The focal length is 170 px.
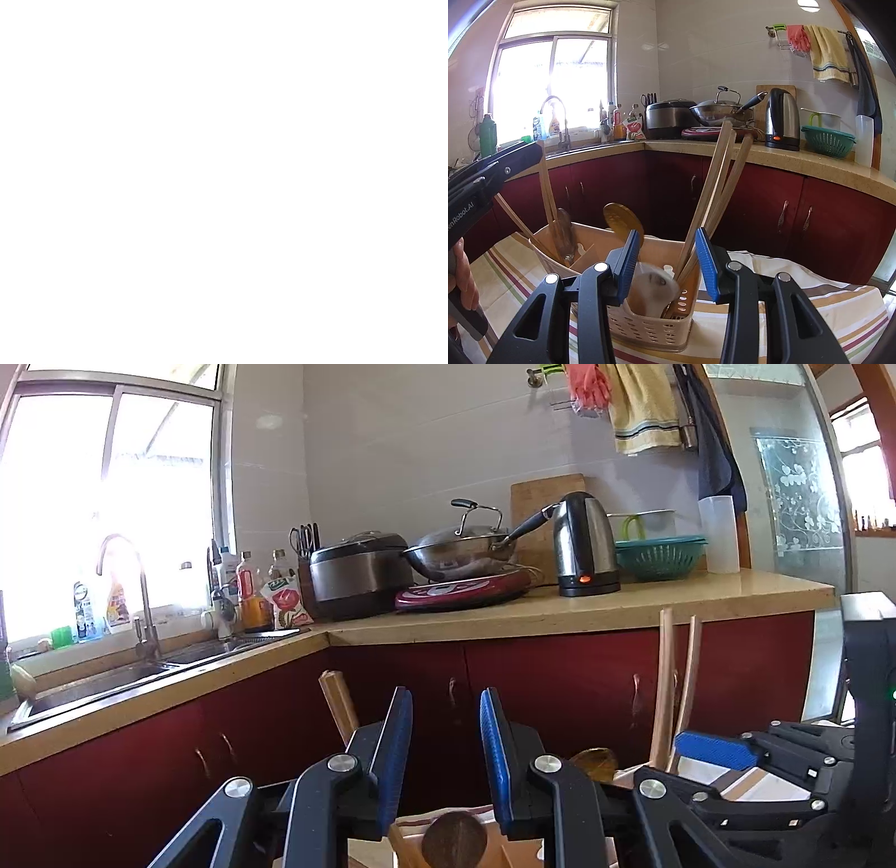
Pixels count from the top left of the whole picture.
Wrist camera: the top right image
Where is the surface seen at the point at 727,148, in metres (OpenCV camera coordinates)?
(0.045, -0.032, 0.120)

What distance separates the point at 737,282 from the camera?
2.52 inches

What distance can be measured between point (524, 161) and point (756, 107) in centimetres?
106.4

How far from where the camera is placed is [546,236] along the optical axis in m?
0.168

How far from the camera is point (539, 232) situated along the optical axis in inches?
6.26

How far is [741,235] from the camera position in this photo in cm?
52.4

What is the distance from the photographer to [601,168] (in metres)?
0.713

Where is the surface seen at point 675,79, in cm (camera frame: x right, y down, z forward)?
(7.7, -97.3, 126.1)

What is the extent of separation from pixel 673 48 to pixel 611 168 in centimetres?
129.3

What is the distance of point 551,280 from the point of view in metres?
0.060

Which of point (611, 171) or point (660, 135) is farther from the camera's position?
point (660, 135)

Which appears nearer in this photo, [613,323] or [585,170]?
[613,323]

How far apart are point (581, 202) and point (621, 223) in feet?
2.093

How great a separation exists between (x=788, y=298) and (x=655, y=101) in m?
1.265

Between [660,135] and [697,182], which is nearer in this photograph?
[697,182]

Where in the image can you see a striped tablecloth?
(840, 312)

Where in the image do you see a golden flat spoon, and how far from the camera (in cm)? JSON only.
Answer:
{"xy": [619, 221], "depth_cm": 13.8}

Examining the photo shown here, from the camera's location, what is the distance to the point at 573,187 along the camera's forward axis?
0.643 m

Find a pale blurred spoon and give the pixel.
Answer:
[655,288]

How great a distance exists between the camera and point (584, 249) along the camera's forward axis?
0.614 feet
